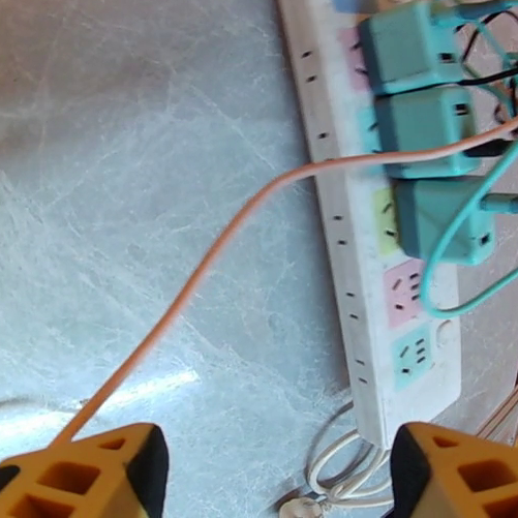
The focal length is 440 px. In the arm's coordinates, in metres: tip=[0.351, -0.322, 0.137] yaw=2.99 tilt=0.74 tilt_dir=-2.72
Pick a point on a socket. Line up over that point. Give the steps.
Socket: at (403, 303)
Going straight down, the gripper lands at: (112, 306)
Offset right in the picture: about 0.152 m
Offset up in the picture: about -0.014 m
Picture right, in the arm's axes = (cos(yaw), sin(yaw)) = (cos(2.99), sin(2.99)) = (-0.989, 0.151)
Picture up, in the arm's axes = (-sin(yaw), cos(yaw)) = (-0.151, -0.989)
Move = offset right * picture right + offset up * picture up = 0.152 * (-0.989, 0.151) + (-0.014) * (-0.151, -0.989) = (-0.148, 0.037) m
Goal = tip + move = (0.351, -0.322) + (-0.148, 0.037) = (0.203, -0.285) m
Length of the move = sqrt((-0.148)^2 + 0.037^2) = 0.153 m
Lined up already (within 0.02 m)? 0.153 >= 0.02, so no
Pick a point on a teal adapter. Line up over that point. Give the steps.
Teal adapter: at (431, 117)
Going straight down, the gripper lands at: (112, 306)
Offset right in the picture: about 0.123 m
Offset up in the picture: about 0.087 m
Picture right, in the arm's axes = (cos(yaw), sin(yaw)) = (cos(2.99), sin(2.99)) = (-0.989, 0.151)
Picture up, in the arm's axes = (-sin(yaw), cos(yaw)) = (-0.151, -0.989)
Move = offset right * picture right + offset up * picture up = 0.123 * (-0.989, 0.151) + 0.087 * (-0.151, -0.989) = (-0.135, -0.067) m
Goal = tip + move = (0.351, -0.322) + (-0.135, -0.067) = (0.216, -0.389) m
Length of the move = sqrt((-0.135)^2 + (-0.067)^2) = 0.151 m
Lined up already (within 0.02 m)? 0.151 >= 0.02, so no
